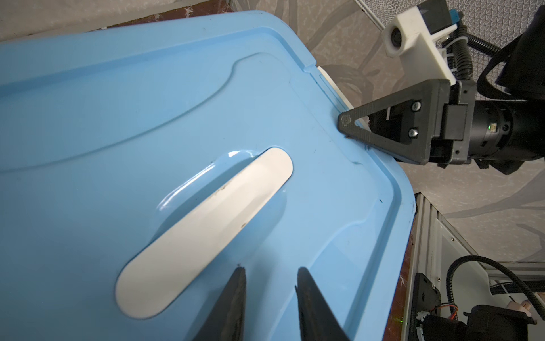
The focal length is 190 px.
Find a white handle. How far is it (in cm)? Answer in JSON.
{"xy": [156, 276], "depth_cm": 8.2}
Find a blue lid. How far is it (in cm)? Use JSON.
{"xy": [127, 107], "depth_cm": 10.2}
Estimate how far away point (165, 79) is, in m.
0.12
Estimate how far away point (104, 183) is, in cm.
8.6
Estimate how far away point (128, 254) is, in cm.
8.2
